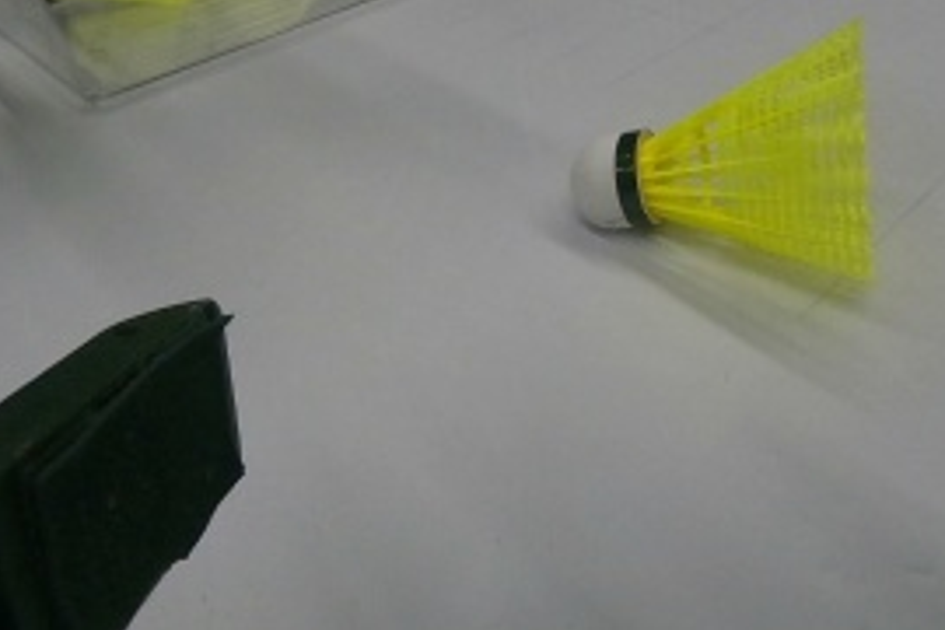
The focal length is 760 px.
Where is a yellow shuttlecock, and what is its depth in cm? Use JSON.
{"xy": [750, 173], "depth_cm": 18.6}
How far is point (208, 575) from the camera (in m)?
0.145
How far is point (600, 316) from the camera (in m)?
0.194
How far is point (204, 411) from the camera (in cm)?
8.0
